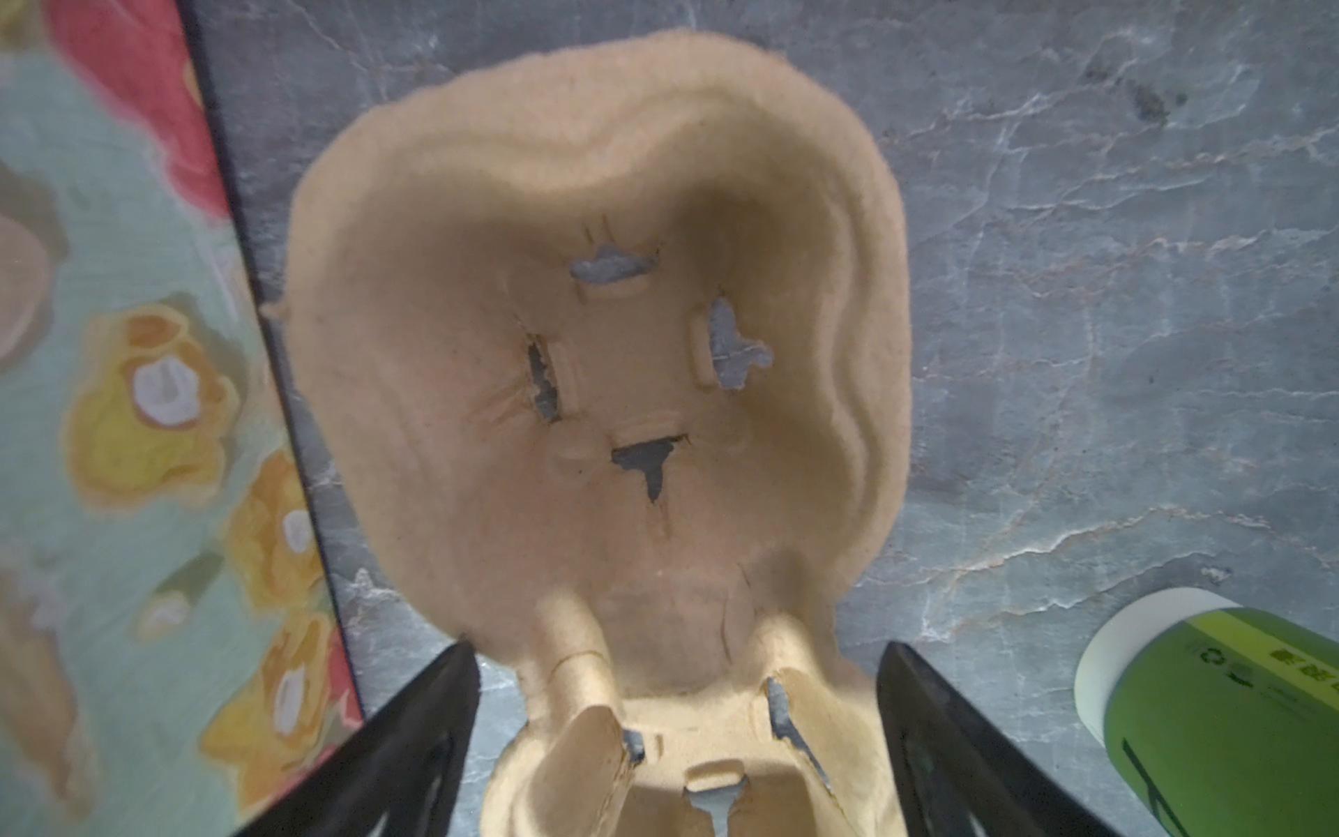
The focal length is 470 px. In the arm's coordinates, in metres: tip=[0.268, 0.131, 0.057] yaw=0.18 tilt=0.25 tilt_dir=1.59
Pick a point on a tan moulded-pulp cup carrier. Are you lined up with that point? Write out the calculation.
Tan moulded-pulp cup carrier: pixel (616, 347)
Going straight down, the gripper lands at: (665, 547)
Error right in the image ≈ -0.013 m
Error up in the image ≈ 0.056 m
Image right, in the arm's axes = (cos(yaw), sin(yaw)) = (cos(0.18), sin(0.18)) = (0.984, 0.179)
Image up, in the arm's axes = (-sin(yaw), cos(yaw)) = (-0.179, 0.984)
Move = error right × image right + error up × image up = -0.013 × (0.984, 0.179) + 0.056 × (-0.179, 0.984) = (-0.023, 0.053) m
Target = tip + move = (0.268, 0.131) + (-0.023, 0.053) = (0.245, 0.184) m
Distance to move = √((-0.023)² + 0.053²) = 0.058 m
Lined up (within 0.02 m)? 0.058 ≥ 0.02, so no
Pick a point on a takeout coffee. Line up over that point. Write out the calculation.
Takeout coffee: pixel (1225, 714)
Going straight down, the gripper lands at: (665, 547)
Error right in the image ≈ 0.145 m
Error up in the image ≈ -0.030 m
Image right, in the arm's axes = (cos(yaw), sin(yaw)) = (cos(0.18), sin(0.18)) = (0.984, 0.179)
Image up, in the arm's axes = (-sin(yaw), cos(yaw)) = (-0.179, 0.984)
Move = error right × image right + error up × image up = 0.145 × (0.984, 0.179) + (-0.030) × (-0.179, 0.984) = (0.148, -0.004) m
Target = tip + move = (0.268, 0.131) + (0.148, -0.004) = (0.416, 0.127) m
Distance to move = √(0.148² + (-0.004)²) = 0.148 m
Lined up to begin with (within 0.02 m)? 0.148 ≥ 0.02, so no
